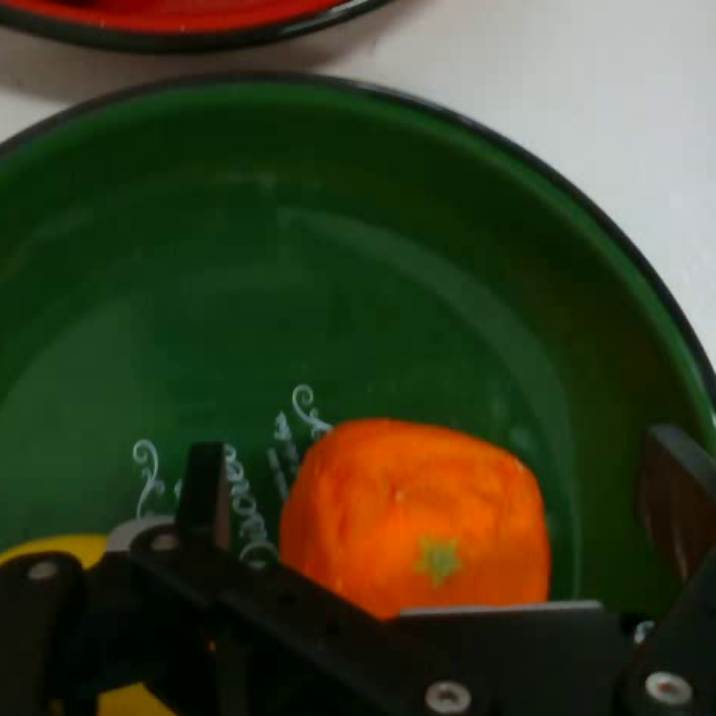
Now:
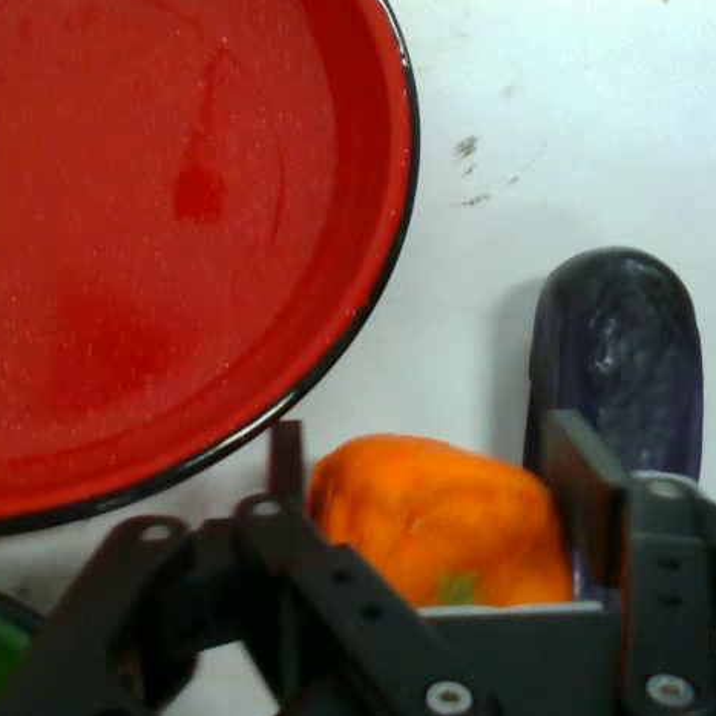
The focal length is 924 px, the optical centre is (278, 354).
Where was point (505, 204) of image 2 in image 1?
out of view
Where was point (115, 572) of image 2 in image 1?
on the gripper
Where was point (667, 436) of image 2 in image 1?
out of view
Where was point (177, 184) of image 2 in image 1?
out of view
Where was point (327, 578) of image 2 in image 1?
on the gripper
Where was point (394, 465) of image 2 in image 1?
moved
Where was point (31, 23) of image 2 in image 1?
out of view
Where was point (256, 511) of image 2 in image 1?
on the gripper
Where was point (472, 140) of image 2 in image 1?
out of view
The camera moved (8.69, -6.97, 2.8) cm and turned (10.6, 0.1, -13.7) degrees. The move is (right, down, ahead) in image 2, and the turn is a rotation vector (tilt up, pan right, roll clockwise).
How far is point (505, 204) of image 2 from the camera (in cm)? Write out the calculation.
Same point in image 1: out of view, so can't triangulate
Estimated depth: about 28.6 cm
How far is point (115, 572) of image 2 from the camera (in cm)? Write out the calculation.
Same point in image 1: it moves with the camera, so can't triangulate
Estimated depth: about 12.7 cm
